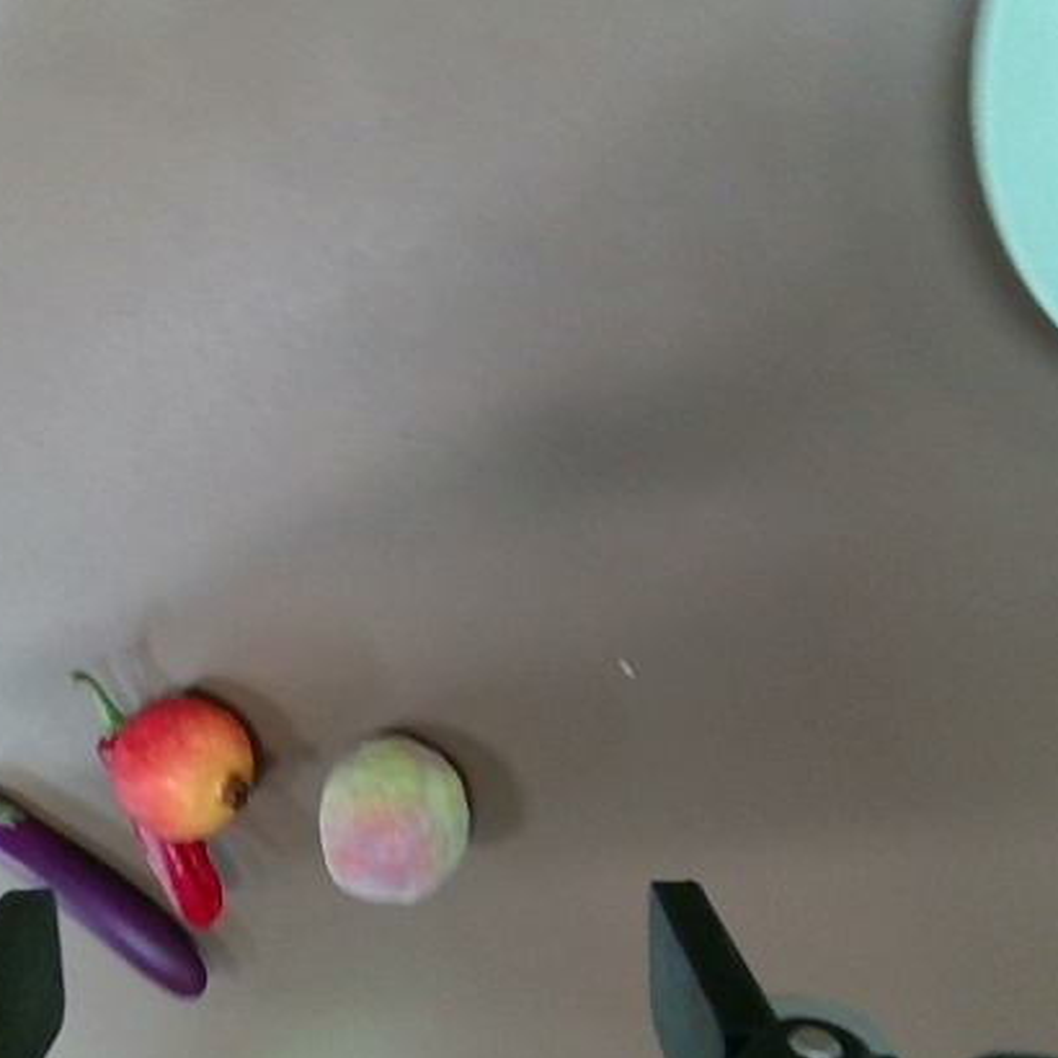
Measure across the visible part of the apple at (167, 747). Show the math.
Real span ~ 7.7 cm
Opposite edges: (105, 767), (244, 725)
Span in the image = sqrt((244 - 105)**2 + (767 - 725)**2) = 145 px
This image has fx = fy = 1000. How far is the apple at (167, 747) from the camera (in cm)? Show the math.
Distance = focal length * real span / span in the image = 1000 * 7.7 / 145 = 53.1 cm
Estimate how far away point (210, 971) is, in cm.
72.2
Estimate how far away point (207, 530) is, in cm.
51.6
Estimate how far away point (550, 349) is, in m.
0.386
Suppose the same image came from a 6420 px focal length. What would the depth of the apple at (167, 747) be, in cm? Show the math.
Distance = focal length * real span / span in the image = 6420 * 7.7 / 145 = 340.9 cm
